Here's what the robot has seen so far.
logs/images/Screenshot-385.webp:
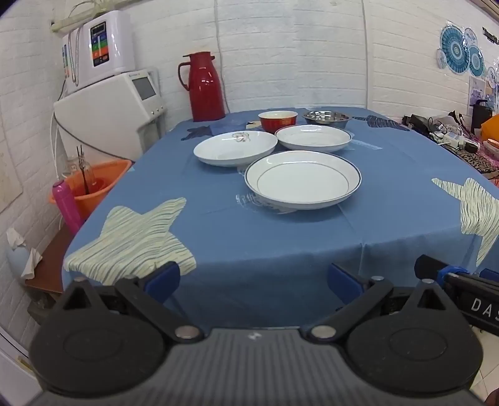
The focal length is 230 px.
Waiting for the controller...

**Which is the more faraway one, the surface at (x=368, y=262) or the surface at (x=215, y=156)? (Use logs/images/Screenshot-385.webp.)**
surface at (x=215, y=156)

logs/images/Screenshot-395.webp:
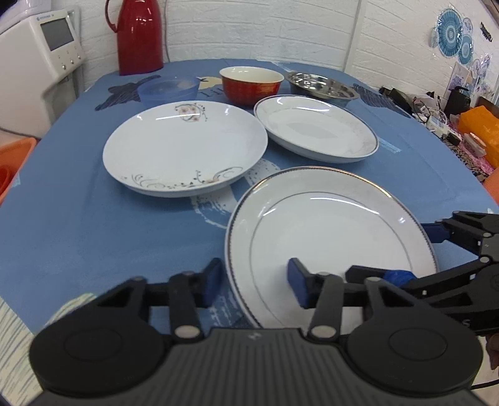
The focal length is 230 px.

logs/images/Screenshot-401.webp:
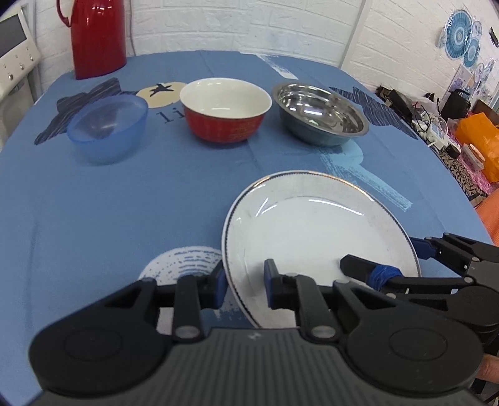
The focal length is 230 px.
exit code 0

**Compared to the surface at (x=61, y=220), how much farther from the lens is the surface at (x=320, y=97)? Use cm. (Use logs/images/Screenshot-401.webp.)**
16.5

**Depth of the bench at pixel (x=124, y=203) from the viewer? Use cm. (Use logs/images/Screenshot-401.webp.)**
19.9

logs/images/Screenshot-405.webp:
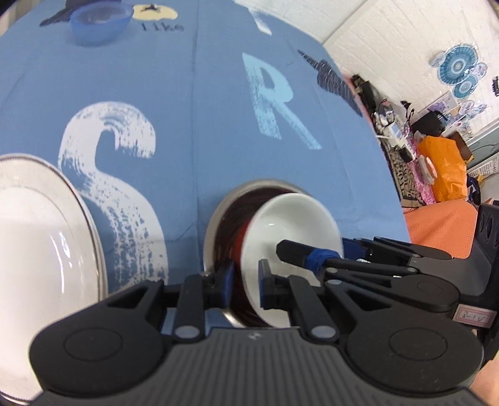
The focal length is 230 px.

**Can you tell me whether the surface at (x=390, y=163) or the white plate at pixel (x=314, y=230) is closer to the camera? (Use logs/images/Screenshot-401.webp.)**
white plate at pixel (x=314, y=230)

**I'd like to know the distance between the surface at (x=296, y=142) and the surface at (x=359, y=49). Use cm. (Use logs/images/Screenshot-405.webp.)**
76.0

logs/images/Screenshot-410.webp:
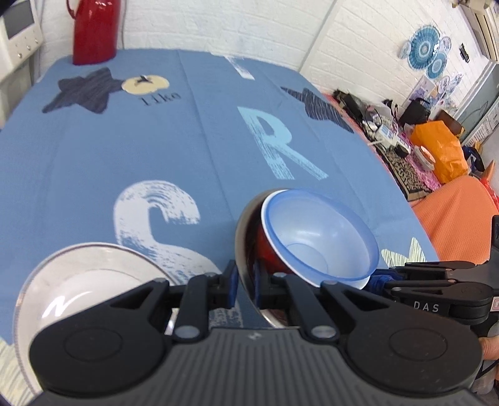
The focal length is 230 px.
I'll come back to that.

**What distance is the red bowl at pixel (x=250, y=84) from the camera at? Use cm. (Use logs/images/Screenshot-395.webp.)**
31.6

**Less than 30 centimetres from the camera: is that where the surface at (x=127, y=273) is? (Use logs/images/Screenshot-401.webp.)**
yes

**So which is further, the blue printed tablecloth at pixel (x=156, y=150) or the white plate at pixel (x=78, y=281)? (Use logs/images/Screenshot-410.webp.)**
blue printed tablecloth

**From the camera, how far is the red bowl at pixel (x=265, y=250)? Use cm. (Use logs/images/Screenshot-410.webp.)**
15.1

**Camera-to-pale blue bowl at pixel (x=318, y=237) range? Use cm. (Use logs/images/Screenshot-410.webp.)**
20.5

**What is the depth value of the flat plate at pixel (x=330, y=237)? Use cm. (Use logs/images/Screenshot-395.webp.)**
19.1

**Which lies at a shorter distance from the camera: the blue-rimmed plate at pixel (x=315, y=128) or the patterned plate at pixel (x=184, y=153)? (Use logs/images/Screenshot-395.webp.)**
patterned plate

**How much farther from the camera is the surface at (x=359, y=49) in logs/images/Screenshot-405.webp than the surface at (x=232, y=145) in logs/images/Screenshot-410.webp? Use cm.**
34.3

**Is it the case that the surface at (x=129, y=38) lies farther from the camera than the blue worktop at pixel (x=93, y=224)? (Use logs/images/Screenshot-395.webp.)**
yes

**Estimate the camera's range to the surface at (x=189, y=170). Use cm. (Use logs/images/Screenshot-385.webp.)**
46.9

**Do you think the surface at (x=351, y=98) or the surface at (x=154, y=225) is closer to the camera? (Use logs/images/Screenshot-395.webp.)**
surface at (x=154, y=225)

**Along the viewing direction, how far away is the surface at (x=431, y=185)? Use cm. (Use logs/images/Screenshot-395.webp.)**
29.3

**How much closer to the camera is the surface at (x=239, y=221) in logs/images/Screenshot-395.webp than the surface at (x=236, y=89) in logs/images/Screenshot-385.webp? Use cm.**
76.9

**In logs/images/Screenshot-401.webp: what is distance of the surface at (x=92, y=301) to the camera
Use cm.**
13.9

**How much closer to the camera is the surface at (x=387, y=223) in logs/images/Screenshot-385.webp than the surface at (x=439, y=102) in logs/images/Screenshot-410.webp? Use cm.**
96.9

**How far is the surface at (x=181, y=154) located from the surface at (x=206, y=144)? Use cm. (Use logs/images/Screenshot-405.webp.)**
3.4

